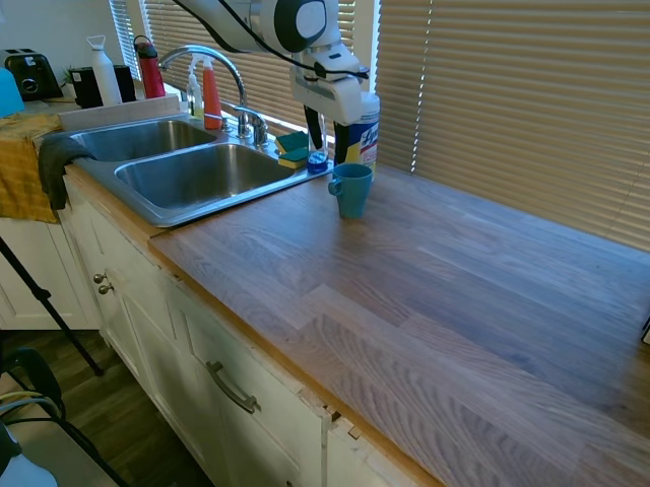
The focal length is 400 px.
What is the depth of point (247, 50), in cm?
63.0
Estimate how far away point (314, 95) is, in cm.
73.8
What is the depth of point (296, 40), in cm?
57.4
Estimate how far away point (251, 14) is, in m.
0.565
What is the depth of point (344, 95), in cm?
65.6
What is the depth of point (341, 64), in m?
0.640
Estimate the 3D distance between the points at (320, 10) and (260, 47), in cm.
10.3
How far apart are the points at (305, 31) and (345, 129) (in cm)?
19.8
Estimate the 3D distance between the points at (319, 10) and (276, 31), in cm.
7.9
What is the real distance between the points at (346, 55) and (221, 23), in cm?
20.1
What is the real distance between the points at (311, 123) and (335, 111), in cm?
13.0
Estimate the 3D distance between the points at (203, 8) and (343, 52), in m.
0.226
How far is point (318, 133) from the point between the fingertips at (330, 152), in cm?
5.0
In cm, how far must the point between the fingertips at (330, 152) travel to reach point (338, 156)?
5.3
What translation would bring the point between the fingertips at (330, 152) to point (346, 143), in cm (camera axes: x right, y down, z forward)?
3.0, -0.4, -5.8
